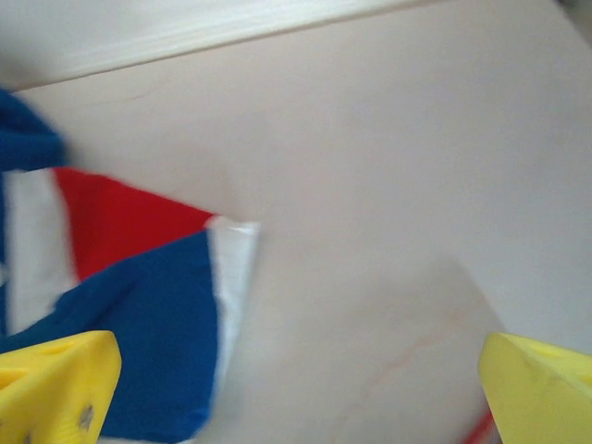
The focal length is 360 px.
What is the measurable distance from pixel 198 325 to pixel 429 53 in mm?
361

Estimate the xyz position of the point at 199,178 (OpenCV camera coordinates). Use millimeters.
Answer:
(-94, -44, 361)

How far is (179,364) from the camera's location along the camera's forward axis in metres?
0.234

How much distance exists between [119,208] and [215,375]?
187 millimetres

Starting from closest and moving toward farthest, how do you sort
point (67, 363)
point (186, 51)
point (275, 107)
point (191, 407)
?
point (67, 363) → point (191, 407) → point (275, 107) → point (186, 51)

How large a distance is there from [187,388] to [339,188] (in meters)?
0.199

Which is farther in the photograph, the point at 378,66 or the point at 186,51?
the point at 186,51

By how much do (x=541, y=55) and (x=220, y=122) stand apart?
0.336m

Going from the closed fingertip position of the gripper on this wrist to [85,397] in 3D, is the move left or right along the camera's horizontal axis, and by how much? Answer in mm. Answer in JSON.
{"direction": "left", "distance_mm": 49}

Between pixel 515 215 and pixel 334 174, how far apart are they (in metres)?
0.151

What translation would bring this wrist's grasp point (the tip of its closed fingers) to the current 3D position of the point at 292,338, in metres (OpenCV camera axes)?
(-0.002, 0.051, 0.172)

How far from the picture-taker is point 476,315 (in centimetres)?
25.1

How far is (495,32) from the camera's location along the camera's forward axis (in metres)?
0.390

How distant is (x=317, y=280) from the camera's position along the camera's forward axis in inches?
11.22

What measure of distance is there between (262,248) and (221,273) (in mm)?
49

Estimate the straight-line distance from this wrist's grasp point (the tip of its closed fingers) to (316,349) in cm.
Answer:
17.5

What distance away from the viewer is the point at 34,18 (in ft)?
1.413

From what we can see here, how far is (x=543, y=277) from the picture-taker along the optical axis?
256mm

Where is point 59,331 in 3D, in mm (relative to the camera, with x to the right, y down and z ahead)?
(-166, 77, 254)

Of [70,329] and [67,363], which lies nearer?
[67,363]

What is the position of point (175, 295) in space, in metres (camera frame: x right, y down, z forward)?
(-0.086, 0.053, 0.263)

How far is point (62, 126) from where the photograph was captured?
1.456ft

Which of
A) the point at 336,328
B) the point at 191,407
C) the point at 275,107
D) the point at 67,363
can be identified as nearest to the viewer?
the point at 67,363

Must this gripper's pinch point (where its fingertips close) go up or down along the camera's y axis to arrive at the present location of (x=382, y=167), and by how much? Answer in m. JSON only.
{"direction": "up", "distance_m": 0.082}

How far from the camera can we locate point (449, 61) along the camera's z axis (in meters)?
0.380

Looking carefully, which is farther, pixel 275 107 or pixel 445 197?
pixel 275 107

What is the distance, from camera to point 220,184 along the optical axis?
351mm
